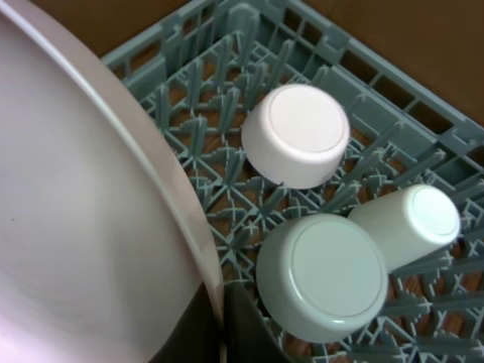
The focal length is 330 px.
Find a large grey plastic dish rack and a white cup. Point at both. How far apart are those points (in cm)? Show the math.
Large grey plastic dish rack: at (262, 54), depth ≈ 47.2 cm
White cup: at (296, 130), depth ≈ 33.3 cm
Offset across the image ≈ 13.2 cm
Depth offset = 47.2 - 33.3 = 13.9 cm
Distance = √(offset across the image² + depth offset²) = √(13.2² + 13.9²) = 19.2 cm
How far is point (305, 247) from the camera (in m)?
0.279
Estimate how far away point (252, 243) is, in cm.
35.4
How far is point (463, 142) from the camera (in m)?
0.379
